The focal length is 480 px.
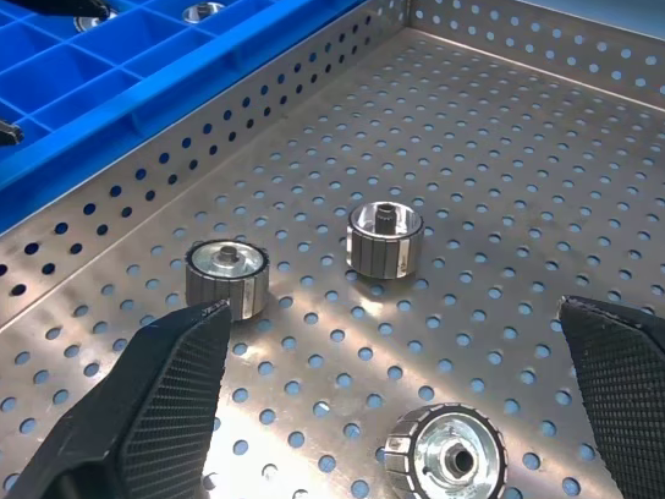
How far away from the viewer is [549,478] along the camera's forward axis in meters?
0.182

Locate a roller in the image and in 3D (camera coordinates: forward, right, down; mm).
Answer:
[448, 462], at (159, 39, 72)

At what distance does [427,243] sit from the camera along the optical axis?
0.267m

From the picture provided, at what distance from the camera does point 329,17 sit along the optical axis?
0.364 m

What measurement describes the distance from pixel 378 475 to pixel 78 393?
13.5 cm

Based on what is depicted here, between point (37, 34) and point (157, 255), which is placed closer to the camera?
point (157, 255)

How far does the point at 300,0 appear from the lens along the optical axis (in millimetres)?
335

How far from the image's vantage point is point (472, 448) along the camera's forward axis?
162 mm

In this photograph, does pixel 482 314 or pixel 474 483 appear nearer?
pixel 474 483

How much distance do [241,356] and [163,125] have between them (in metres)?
0.146

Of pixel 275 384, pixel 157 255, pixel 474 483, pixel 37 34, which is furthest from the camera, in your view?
pixel 37 34

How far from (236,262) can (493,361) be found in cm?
12.9

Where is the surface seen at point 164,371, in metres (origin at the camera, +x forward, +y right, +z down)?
(0.069, -0.024, 0.017)

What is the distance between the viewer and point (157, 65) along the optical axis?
33.7 centimetres

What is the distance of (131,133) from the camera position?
0.871 feet

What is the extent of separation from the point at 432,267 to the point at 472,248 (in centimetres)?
2.7

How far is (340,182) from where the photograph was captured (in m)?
0.304

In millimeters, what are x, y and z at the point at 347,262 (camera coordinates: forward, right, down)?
(254, 8, 7)
